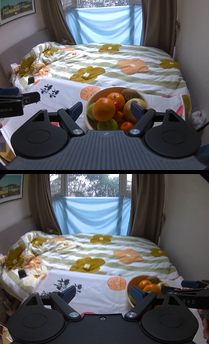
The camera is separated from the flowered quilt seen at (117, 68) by 822 millimetres.
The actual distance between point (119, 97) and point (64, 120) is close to 226 millimetres.
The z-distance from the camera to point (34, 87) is 425 millimetres.
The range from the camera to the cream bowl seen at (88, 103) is 300 millimetres.
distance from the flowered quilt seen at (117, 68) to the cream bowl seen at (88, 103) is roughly 573 millimetres
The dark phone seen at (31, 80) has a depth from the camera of 809 millimetres.
